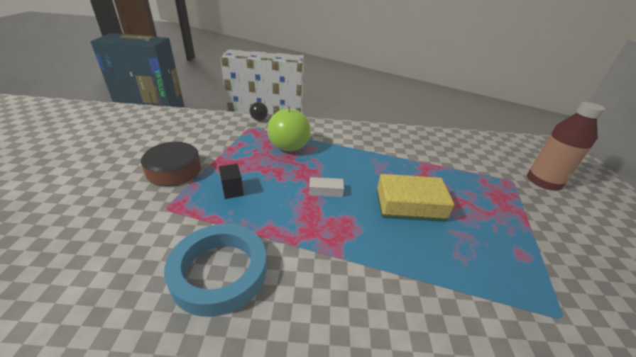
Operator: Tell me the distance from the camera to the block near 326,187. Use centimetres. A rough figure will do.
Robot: 47 cm
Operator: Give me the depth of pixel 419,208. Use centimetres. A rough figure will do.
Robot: 43 cm
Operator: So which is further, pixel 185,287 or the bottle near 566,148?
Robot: the bottle near 566,148
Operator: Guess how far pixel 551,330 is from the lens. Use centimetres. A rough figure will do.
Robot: 32 cm
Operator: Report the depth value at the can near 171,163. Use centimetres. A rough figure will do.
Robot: 46 cm
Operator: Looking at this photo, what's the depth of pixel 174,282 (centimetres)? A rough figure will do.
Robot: 32 cm
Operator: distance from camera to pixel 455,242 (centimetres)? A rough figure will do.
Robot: 41 cm
